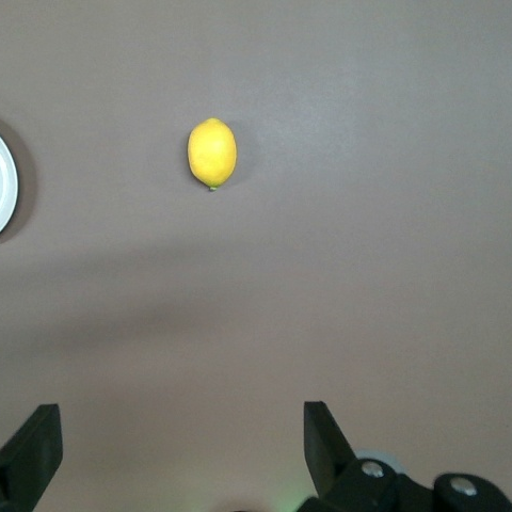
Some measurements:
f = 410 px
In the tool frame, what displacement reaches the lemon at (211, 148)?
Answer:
It's 16 millimeters right, 155 millimeters up and 382 millimeters forward.
